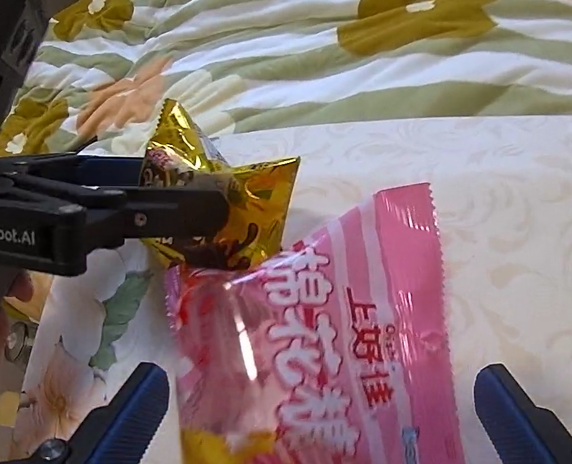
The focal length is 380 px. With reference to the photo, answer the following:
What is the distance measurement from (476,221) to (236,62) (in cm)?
58.6

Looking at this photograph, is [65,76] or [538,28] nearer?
[538,28]

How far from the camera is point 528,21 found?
449mm

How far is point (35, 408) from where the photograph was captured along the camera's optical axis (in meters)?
0.199

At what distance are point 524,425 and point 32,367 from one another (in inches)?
11.27

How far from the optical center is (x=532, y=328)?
0.416 feet

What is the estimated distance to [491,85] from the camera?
40.2 centimetres

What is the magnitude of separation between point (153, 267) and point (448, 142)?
18.2 cm

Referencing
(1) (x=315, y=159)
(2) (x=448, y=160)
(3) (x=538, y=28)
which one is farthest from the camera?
(3) (x=538, y=28)

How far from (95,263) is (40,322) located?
67 millimetres

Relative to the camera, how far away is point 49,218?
102 mm

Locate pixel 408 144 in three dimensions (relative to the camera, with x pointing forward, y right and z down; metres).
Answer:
(0.200, 0.067, -0.050)

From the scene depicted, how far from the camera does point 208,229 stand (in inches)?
5.97

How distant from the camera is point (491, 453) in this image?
0.359ft

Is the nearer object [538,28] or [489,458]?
[489,458]

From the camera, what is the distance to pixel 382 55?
0.501m

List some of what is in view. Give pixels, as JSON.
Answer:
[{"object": "slippery pink marshmallow bag", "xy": [317, 373]}]

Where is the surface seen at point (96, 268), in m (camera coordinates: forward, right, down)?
(0.234, -0.129, 0.022)
